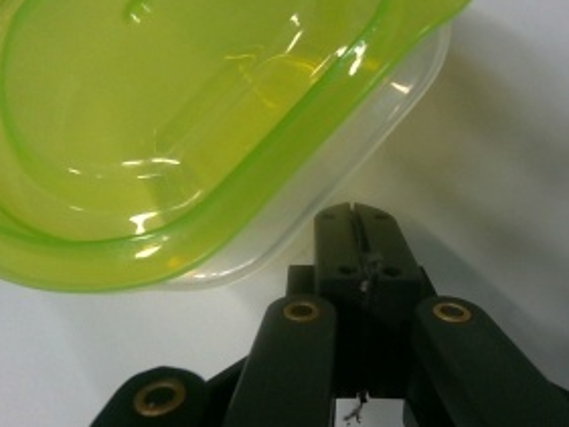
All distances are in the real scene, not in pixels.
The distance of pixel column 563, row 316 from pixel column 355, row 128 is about 6.4 cm.
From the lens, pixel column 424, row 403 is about 6.9 cm away.
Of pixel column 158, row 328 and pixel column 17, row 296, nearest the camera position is pixel column 158, row 328.
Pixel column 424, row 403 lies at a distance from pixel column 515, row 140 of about 7.5 cm.
